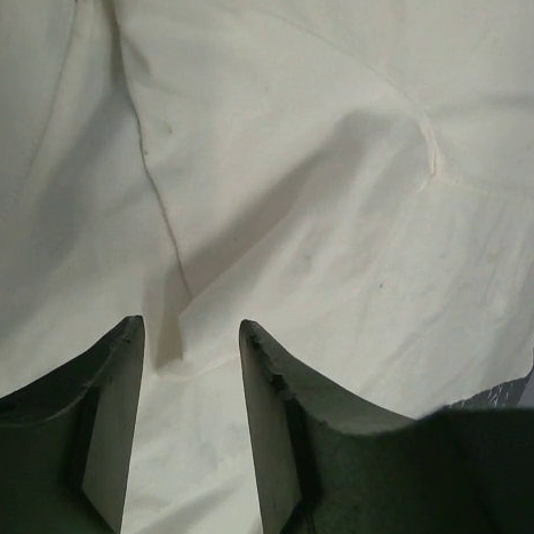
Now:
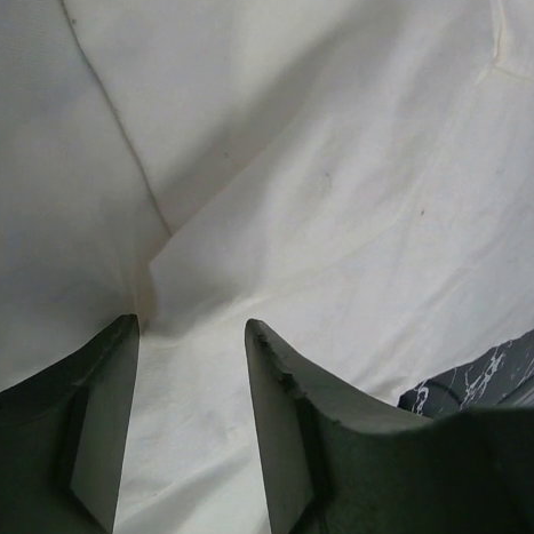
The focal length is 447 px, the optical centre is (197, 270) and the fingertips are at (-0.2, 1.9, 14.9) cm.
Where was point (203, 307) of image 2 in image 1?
[210, 351]
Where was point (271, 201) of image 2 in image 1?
[265, 275]
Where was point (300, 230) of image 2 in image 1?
[285, 297]
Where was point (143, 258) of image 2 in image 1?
[173, 313]
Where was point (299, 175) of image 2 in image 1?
[286, 258]
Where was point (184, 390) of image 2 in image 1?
[190, 420]
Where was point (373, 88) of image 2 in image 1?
[341, 198]
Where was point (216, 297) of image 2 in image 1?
[220, 344]
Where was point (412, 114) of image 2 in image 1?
[369, 216]
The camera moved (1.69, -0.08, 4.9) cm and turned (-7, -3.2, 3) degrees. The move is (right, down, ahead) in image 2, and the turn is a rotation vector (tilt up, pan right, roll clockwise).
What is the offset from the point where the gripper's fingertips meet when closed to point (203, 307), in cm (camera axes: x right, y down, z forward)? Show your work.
Same point in image 1: (210, 351)
Lens distortion: small
With the camera's turn undone = (210, 351) rotated by (7, 3.2, -3) degrees = (237, 294)
Parallax in x = 237 - 203 = 34 px
Pixels from centre = 237 - 197 = 40 px
Depth = (focal length * move right - pixels from centre * move ahead) / parallax = (447 * 1.69 - 40 * 4.9) / 34 = (755.43 - 196) / 34 = 559.43 / 34 = 16.5 cm
Right of the camera = (x - centre x) * depth / focal length = (203 - 197) * 16.5 / 447 = 0.2 cm
Down from the camera = (y - centre y) * depth / focal length = (307 - 270) * 16.5 / 447 = 1.4 cm
From the fingertips = (right, down, depth) - fingertips = (0.2, 1.4, 16.5) - (-0.2, 1.9, 14.9) = (0.4, -0.5, 1.6) cm
Between the fingers? maybe
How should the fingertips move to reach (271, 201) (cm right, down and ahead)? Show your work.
Same point in image 1: (265, 275)
Lens distortion: small
With the camera's turn undone = (265, 275) rotated by (7, 3.2, -3) degrees = (290, 216)
Parallax in x = 290 - 271 = 19 px
Pixels from centre = 290 - 197 = 93 px
Depth = (focal length * move right - pixels from centre * move ahead) / parallax = (447 * 1.69 - 93 * 4.9) / 19 = (755.43 - 455.7) / 19 = 299.73 / 19 = 15.8 cm
Right of the camera = (x - centre x) * depth / focal length = (271 - 197) * 15.8 / 447 = 2.6 cm
Down from the camera = (y - centre y) * depth / focal length = (201 - 270) * 15.8 / 447 = -2.4 cm
From the fingertips = (right, down, depth) - fingertips = (2.6, -2.4, 15.8) - (-0.2, 1.9, 14.9) = (2.8, -4.3, 0.9) cm
Between the fingers? no
